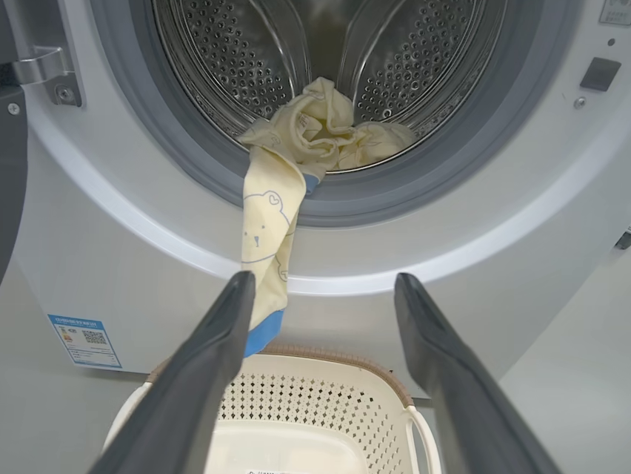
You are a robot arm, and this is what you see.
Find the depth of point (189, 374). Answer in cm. 8.1
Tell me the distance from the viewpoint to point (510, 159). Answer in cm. 30.5
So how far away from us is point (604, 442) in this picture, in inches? 20.8
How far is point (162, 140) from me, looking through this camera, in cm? 29.7
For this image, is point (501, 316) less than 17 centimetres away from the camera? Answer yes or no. No.
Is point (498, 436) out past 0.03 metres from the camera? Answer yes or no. Yes.
